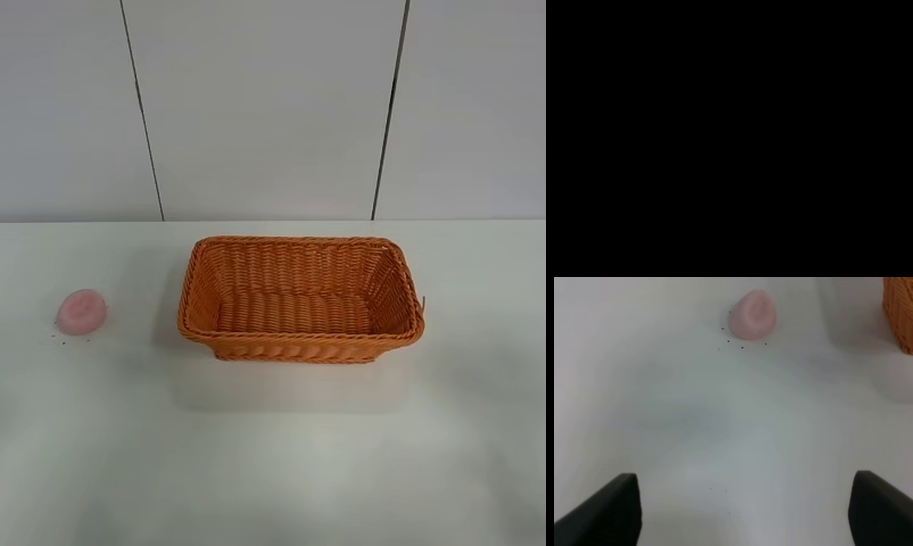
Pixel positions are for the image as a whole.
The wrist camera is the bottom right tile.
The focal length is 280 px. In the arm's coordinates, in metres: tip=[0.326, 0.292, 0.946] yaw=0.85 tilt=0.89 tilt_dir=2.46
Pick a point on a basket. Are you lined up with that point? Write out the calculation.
Basket: at (900, 310)
Spot straight below the gripper: (741, 533)
Offset right in the image ≈ 0.217 m
Offset up in the image ≈ 0.271 m
Image right, in the arm's axes = (cos(yaw), sin(yaw)) = (cos(0.85), sin(0.85)) = (0.660, 0.751)
Image up, in the arm's axes = (-sin(yaw), cos(yaw)) = (-0.751, 0.660)
Move = offset right · image right + offset up · image up = 0.217 · (0.660, 0.751) + 0.271 · (-0.751, 0.660) = (-0.060, 0.342) m
Target = tip + move = (0.326, 0.292) + (-0.060, 0.342) = (0.266, 0.634) m
Distance to move = √((-0.060)² + 0.342²) = 0.347 m
Lined up (within 0.02 m)? 0.347 ≥ 0.02, so no
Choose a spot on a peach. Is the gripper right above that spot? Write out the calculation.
Peach: at (753, 314)
Spot straight below the gripper: (741, 533)
Offset right in the image ≈ 0.021 m
Offset up in the image ≈ 0.299 m
Image right, in the arm's axes = (cos(yaw), sin(yaw)) = (cos(0.85), sin(0.85)) = (0.660, 0.751)
Image up, in the arm's axes = (-sin(yaw), cos(yaw)) = (-0.751, 0.660)
Move = offset right · image right + offset up · image up = 0.021 · (0.660, 0.751) + 0.299 · (-0.751, 0.660) = (-0.211, 0.213) m
Target = tip + move = (0.326, 0.292) + (-0.211, 0.213) = (0.115, 0.505) m
Distance to move = √((-0.211)² + 0.213²) = 0.300 m
Lined up (within 0.02 m)? 0.300 ≥ 0.02, so no
